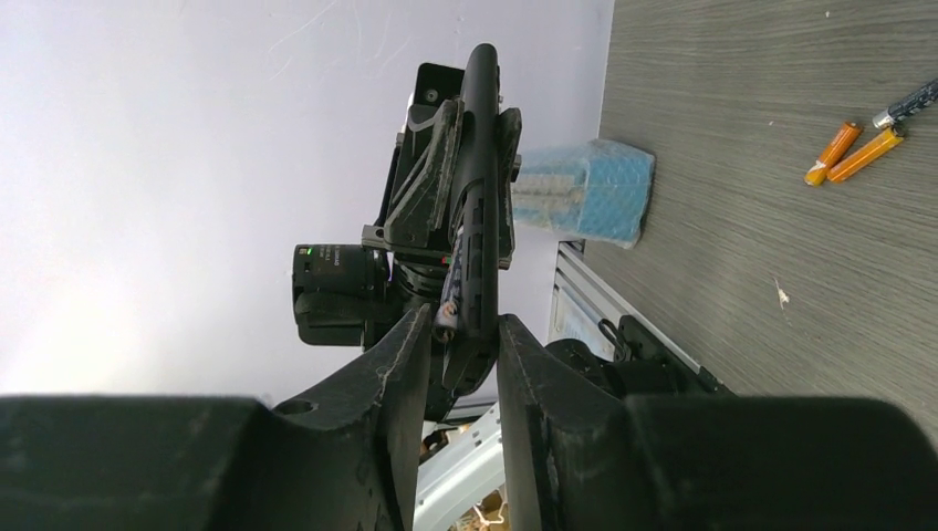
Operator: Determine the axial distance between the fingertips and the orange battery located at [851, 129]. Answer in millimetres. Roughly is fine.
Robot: 162 mm
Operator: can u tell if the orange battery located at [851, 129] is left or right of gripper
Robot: right
